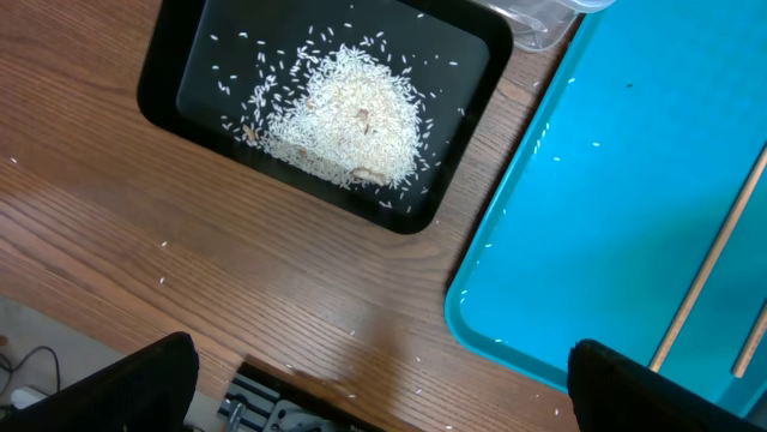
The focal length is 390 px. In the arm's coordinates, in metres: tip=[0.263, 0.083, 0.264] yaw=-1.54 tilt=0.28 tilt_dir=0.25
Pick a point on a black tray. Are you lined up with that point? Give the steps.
Black tray: pixel (459, 31)
Going straight down, the gripper lands at: (402, 203)
Error right in the image: about 0.046 m
Error up in the image: about 0.147 m
Image right, in the arm's axes = (cos(yaw), sin(yaw)) = (cos(-1.54), sin(-1.54)) = (0.031, -1.000)
Image up, in the arm's axes = (-sin(yaw), cos(yaw)) = (1.000, 0.031)
Move = error right * image right + error up * image up = 0.046 * (0.031, -1.000) + 0.147 * (1.000, 0.031) = (0.148, -0.041) m
New position = tip + move = (0.263, 0.083) + (0.148, -0.041) = (0.411, 0.042) m
Distance to move = sqrt(0.148^2 + (-0.041)^2) = 0.154 m
Lined up (within 0.02 m)? 0.154 >= 0.02, so no
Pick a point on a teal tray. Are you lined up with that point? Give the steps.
Teal tray: pixel (642, 142)
Going straight down, the gripper lands at: (402, 203)
Error right in the image: about 0.206 m
Error up in the image: about 0.058 m
Image right, in the arm's axes = (cos(yaw), sin(yaw)) = (cos(-1.54), sin(-1.54)) = (0.031, -1.000)
Image up, in the arm's axes = (-sin(yaw), cos(yaw)) = (1.000, 0.031)
Move = error right * image right + error up * image up = 0.206 * (0.031, -1.000) + 0.058 * (1.000, 0.031) = (0.064, -0.204) m
New position = tip + move = (0.263, 0.083) + (0.064, -0.204) = (0.327, -0.121) m
Distance to move = sqrt(0.064^2 + (-0.204)^2) = 0.214 m
Lined up (within 0.02 m)? 0.214 >= 0.02, so no
